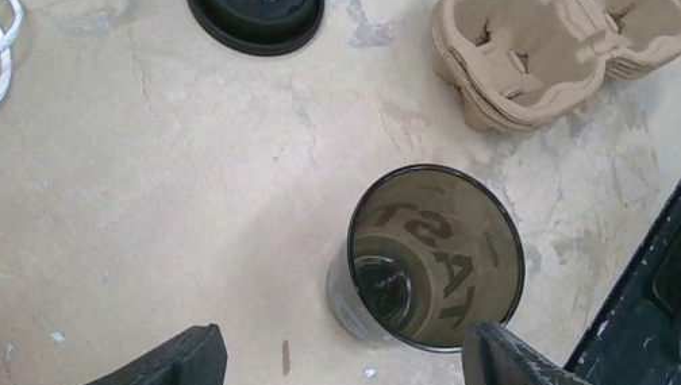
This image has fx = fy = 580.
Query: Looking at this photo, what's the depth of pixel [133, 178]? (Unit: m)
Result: 0.332
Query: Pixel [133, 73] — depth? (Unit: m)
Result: 0.354
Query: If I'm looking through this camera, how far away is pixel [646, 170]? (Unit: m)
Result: 0.442
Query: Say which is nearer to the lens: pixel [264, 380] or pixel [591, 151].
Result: pixel [264, 380]
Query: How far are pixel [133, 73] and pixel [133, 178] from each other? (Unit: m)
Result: 0.066
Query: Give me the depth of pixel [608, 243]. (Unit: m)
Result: 0.408
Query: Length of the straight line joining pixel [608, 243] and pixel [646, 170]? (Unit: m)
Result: 0.079
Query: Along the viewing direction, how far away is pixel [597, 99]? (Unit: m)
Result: 0.453
